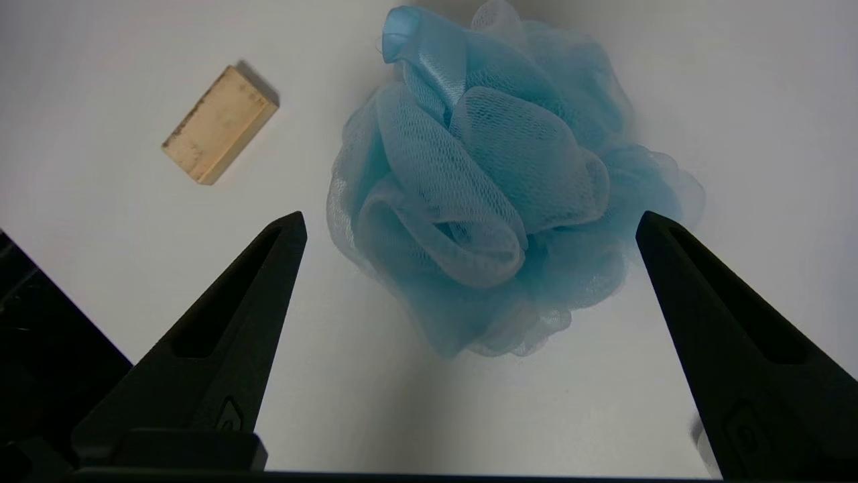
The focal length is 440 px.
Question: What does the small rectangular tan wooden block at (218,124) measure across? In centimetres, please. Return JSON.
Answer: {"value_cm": 3.4}

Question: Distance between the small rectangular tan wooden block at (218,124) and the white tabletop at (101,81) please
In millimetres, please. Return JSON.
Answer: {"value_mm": 83}

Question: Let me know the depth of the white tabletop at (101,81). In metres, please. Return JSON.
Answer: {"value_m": 0.251}

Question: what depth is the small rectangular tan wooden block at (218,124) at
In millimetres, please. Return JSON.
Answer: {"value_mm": 236}

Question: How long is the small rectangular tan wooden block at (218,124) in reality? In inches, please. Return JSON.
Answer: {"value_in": 2.7}

